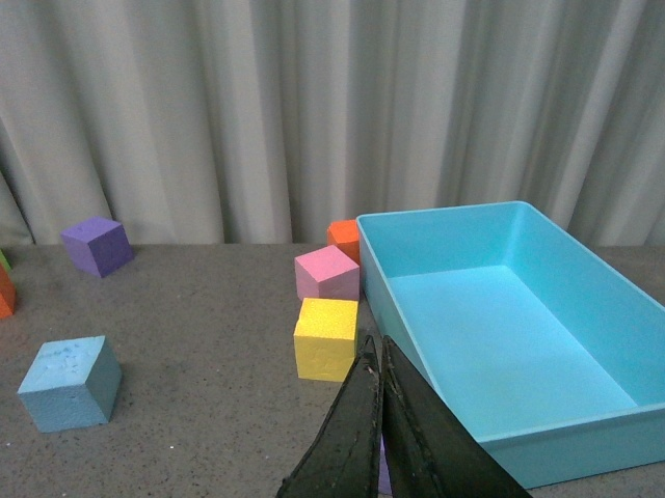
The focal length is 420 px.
| measured depth of the point at (x=641, y=154) | 58.9 cm |
| measured depth of the point at (x=469, y=59) | 55.4 cm |
| measured depth of the point at (x=521, y=254) | 56.6 cm |
| measured depth of the point at (x=107, y=53) | 52.0 cm |
| measured depth of the point at (x=171, y=86) | 53.7 cm |
| measured depth of the point at (x=609, y=356) | 42.6 cm |
| distance camera to the point at (x=557, y=387) | 41.7 cm |
| the point at (x=107, y=53) distance from the point at (x=469, y=59) | 47.1 cm |
